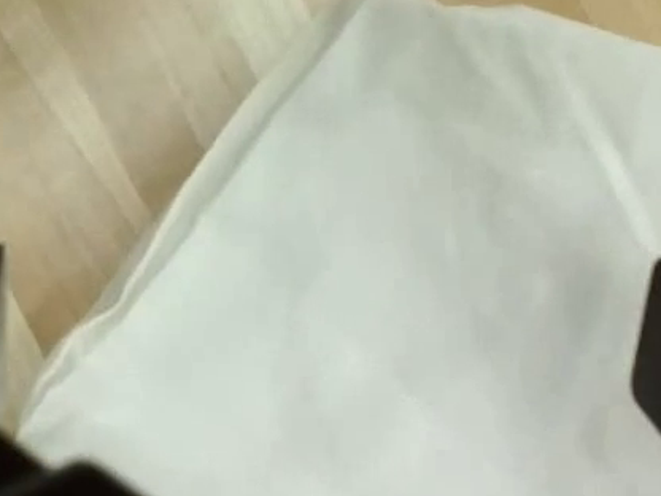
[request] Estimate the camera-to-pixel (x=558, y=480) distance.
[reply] 360 mm
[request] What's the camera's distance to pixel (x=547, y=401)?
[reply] 363 mm
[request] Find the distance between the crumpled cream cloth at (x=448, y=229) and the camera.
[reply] 365 mm
